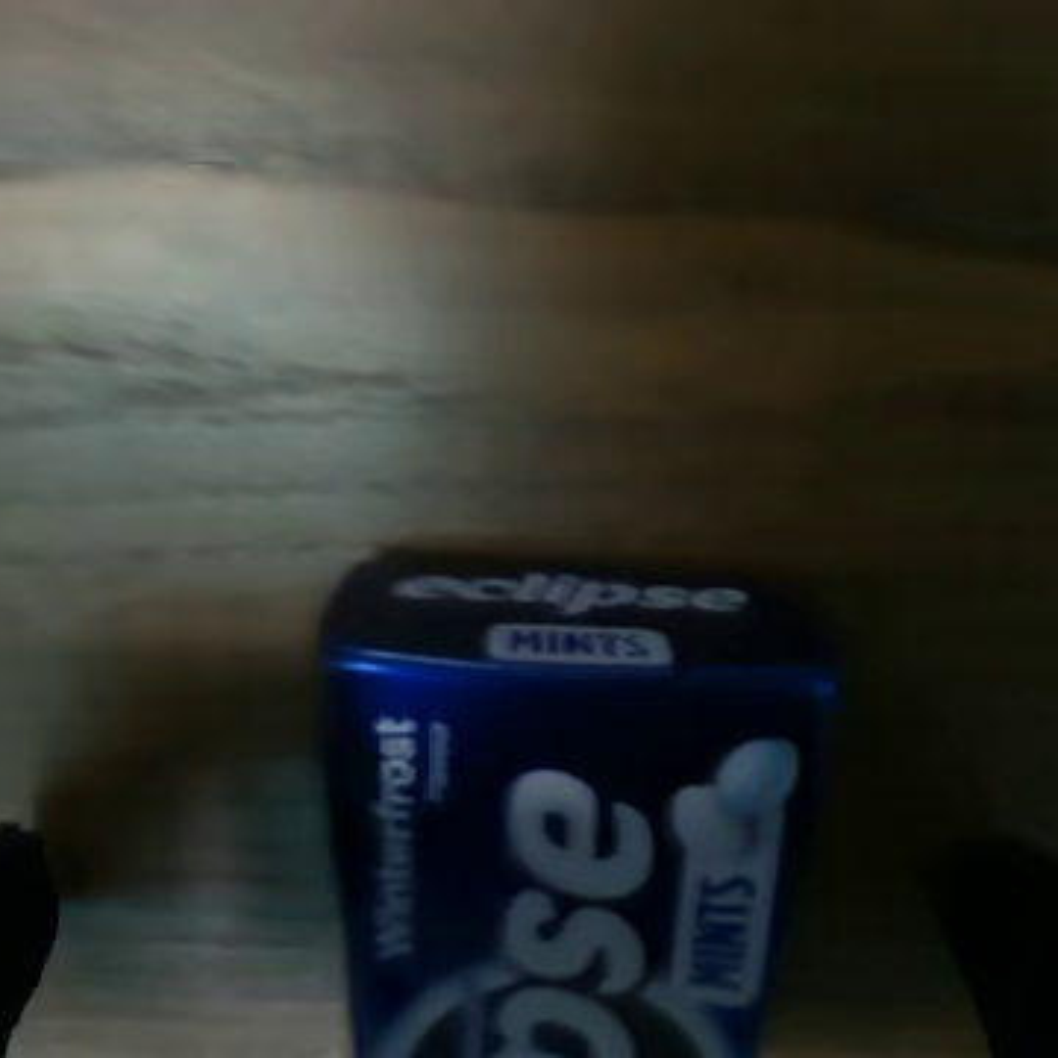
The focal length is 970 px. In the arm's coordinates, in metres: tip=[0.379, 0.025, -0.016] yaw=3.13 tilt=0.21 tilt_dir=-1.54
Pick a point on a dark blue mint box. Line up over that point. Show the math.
Dark blue mint box: pixel (580, 706)
Spot straight below the gripper: (515, 833)
Offset right in the image ≈ 0.005 m
Offset up in the image ≈ 0.025 m
Image right, in the arm's axes = (cos(yaw), sin(yaw)) = (cos(3.13), sin(3.13)) = (-1.000, 0.012)
Image up, in the arm's axes = (-sin(yaw), cos(yaw)) = (-0.012, -1.000)
Move = offset right × image right + offset up × image up = 0.005 × (-1.000, 0.012) + 0.025 × (-0.012, -1.000) = (-0.005, -0.025) m
New position = tip + move = (0.379, 0.025) + (-0.005, -0.025) = (0.374, 0.000) m
Distance to move = √((-0.005)² + (-0.025)²) = 0.025 m
Lined up before the move (within 0.02 m)? 0.025 ≥ 0.02, so no
